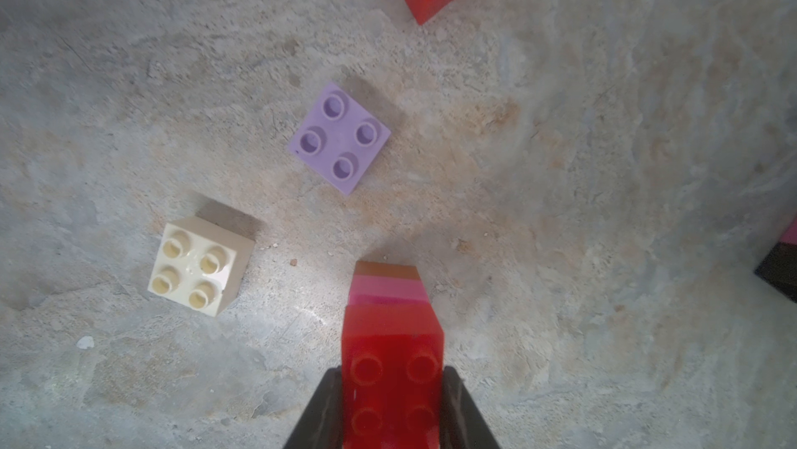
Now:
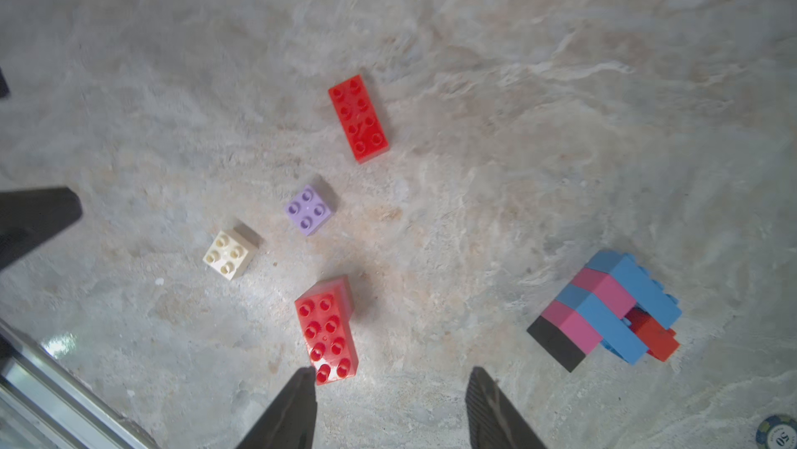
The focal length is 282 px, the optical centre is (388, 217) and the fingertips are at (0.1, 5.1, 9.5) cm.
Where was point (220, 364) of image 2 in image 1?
[238, 448]
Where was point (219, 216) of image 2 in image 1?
[162, 197]
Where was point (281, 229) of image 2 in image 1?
[289, 195]
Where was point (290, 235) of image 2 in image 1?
[310, 202]
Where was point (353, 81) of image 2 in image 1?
out of view
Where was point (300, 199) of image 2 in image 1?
[322, 117]
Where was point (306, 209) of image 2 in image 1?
[337, 136]
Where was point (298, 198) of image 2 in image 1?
[316, 118]
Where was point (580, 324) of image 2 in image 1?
out of view
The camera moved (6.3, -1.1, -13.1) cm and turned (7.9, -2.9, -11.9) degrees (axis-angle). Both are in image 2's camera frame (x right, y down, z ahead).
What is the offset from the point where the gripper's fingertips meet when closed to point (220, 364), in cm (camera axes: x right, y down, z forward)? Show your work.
In image 1: (238, 448)
Lens distortion: small
With the camera's turn undone = (238, 448) rotated by (-7.9, 2.9, 11.9) degrees = (186, 472)
Shift in y = 472 - 364 = 108 px
Pixels from centre = 472 - 217 = 255 px
Depth = (focal length × move down - pixels from centre × move ahead) / shift = (282 × (-1.1) - 255 × (-13.1)) / 108 = (-310.2 - (-3340.5)) / 108 = 3030.3 / 108 = 28.1 cm
Right of the camera ≈ -16.7 cm
Down from the camera ≈ 13.5 cm
From the fingertips = (right, down, depth) - fingertips = (-16.7, 13.5, 28.1) - (0.1, 5.1, 9.5) = (-16.8, 8.4, 18.6) cm
Between the fingers? no
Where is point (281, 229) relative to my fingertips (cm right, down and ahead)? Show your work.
In image 1: (289, 195)
Lens distortion: small
With the camera's turn undone = (289, 195) rotated by (-7.9, 2.9, 11.9) degrees = (308, 216)
Shift in x = 308 - 281 = 27 px
Pixels from centre = 308 - 388 = -80 px
Depth = (focal length × move right - pixels from centre × move ahead) / shift = (282 × 6.3 - (-80) × (-13.1)) / 27 = (1776.6 - 1048) / 27 = 728.6 / 27 = 27.0 cm
Right of the camera ≈ -10.3 cm
Down from the camera ≈ 1.0 cm
From the fingertips = (right, down, depth) - fingertips = (-10.3, 1.0, 27.0) - (0.1, 5.1, 9.5) = (-10.4, -4.1, 17.5) cm
Between the fingers? no
